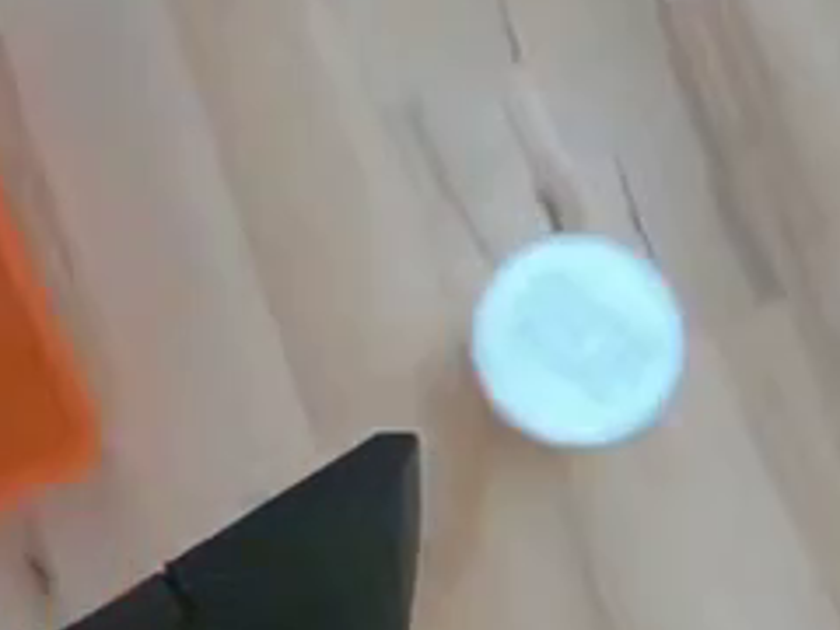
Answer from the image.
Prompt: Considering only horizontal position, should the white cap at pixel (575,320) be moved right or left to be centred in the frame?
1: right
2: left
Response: 2

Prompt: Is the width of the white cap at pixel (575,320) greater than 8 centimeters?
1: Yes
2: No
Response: 2

